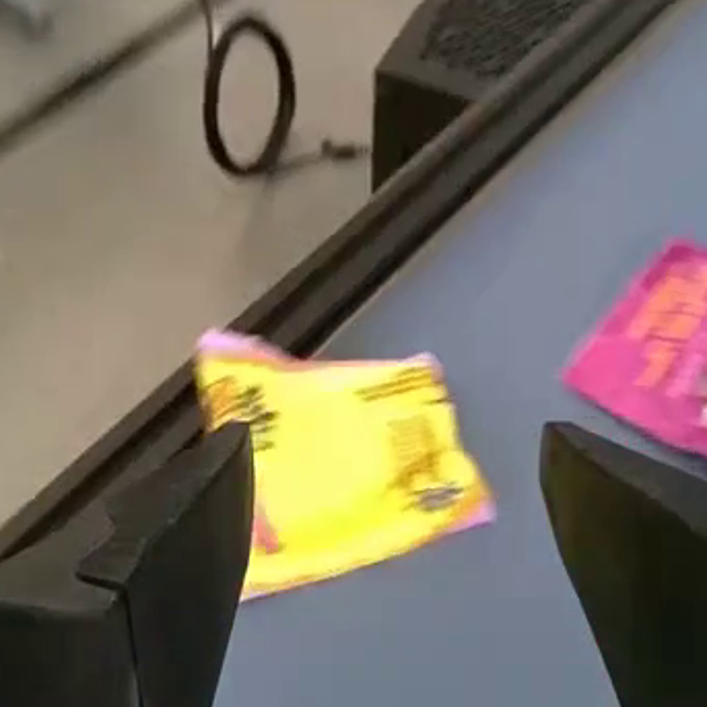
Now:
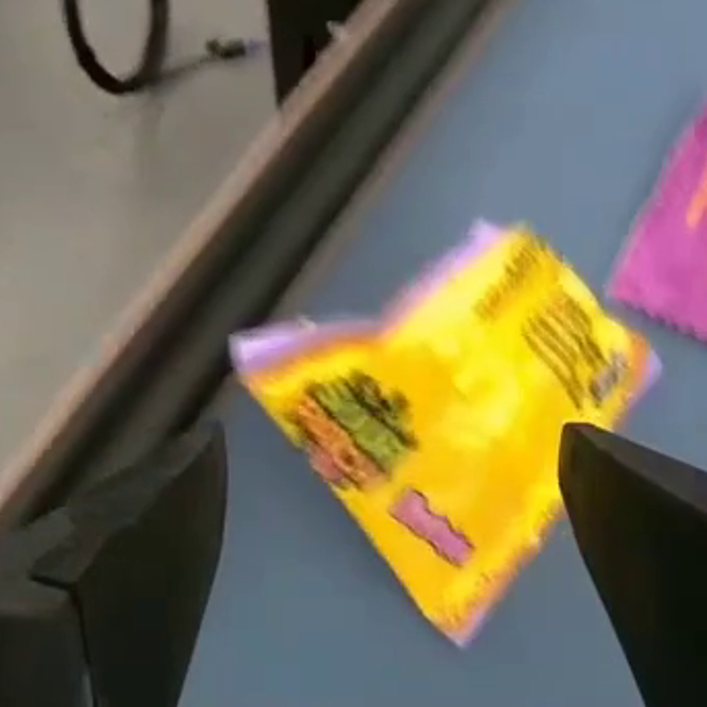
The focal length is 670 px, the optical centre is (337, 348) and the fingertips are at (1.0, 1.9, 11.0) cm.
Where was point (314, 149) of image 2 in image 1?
[342, 255]
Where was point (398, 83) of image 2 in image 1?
[421, 213]
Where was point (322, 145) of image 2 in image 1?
[352, 252]
